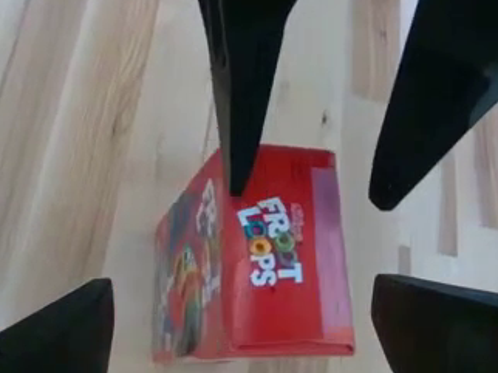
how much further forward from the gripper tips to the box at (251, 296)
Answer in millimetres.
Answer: 42
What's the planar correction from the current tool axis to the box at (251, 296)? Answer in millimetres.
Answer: right: 7, down: 23
